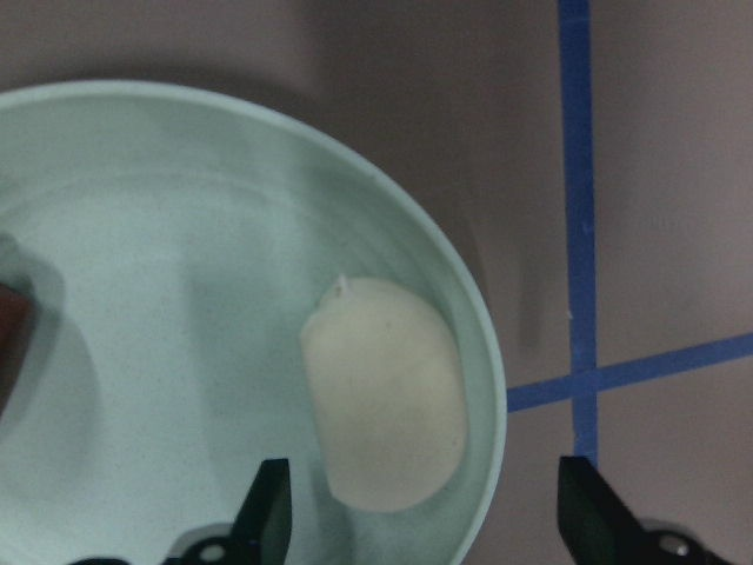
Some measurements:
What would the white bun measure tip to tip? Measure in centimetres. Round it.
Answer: about 7 centimeters
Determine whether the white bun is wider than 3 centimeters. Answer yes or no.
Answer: yes
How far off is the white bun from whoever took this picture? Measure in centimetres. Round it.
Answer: about 15 centimeters
